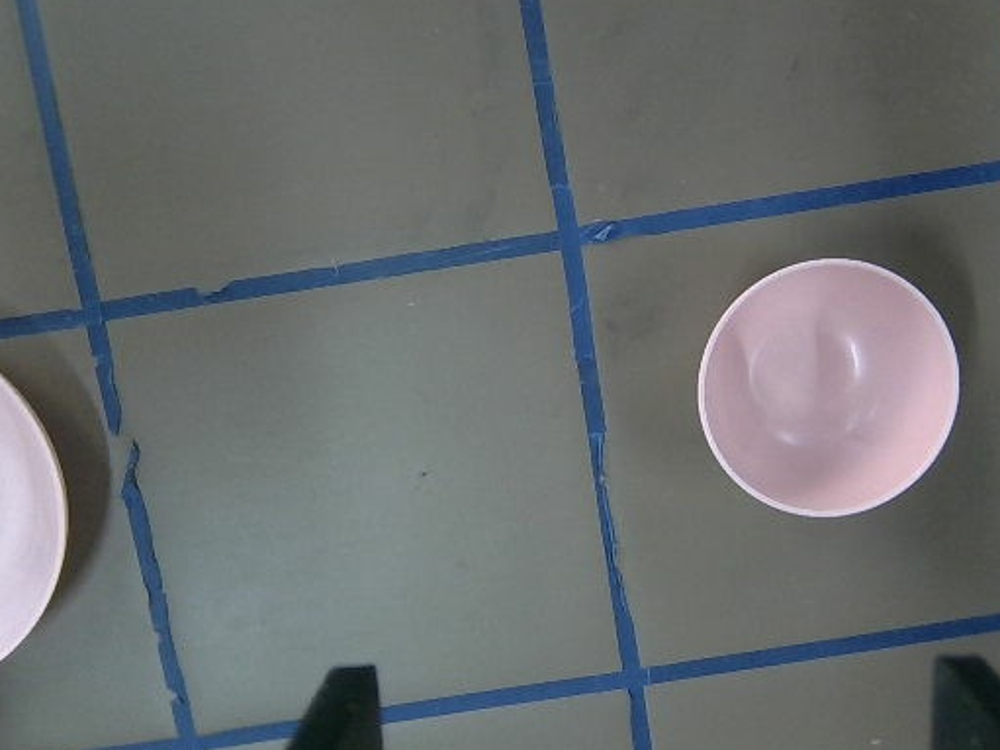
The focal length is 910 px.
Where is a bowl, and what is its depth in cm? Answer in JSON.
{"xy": [830, 386], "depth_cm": 46.5}
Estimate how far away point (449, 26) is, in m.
0.440
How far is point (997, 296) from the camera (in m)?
0.464
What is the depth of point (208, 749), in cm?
49.1
